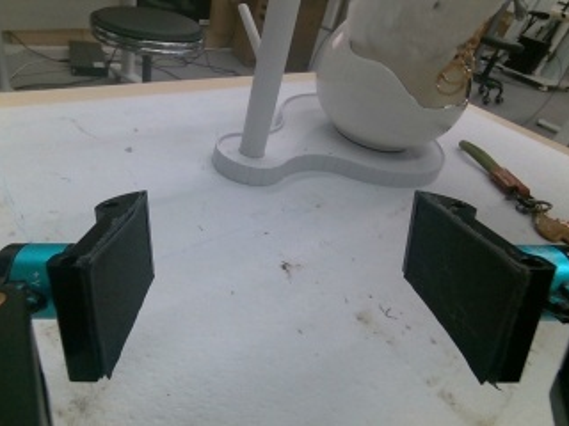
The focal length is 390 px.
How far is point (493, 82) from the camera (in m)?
3.489
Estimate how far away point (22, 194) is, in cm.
23.7
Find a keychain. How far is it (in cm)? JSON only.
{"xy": [557, 229], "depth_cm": 32.0}
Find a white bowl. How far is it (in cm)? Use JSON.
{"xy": [374, 110], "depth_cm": 31.7}
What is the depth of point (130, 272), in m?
0.088
